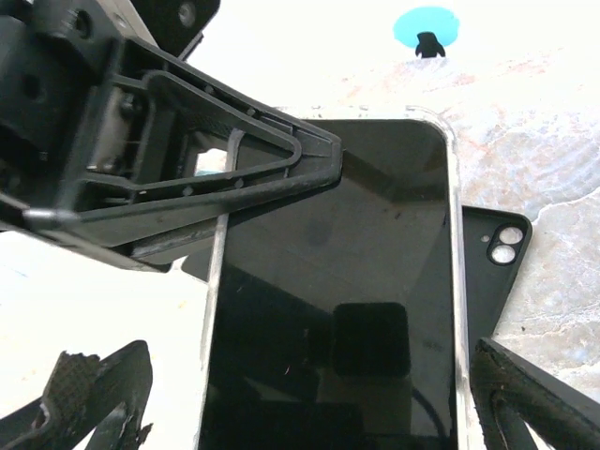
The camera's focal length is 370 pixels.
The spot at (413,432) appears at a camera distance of 0.096 m.
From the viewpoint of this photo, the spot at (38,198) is 0.100 m away.
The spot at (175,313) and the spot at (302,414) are 0.349 m apart.
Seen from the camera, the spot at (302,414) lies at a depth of 0.100 m.
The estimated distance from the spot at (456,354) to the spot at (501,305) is 0.190 m.
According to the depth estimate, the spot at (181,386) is 0.352 m from the camera.
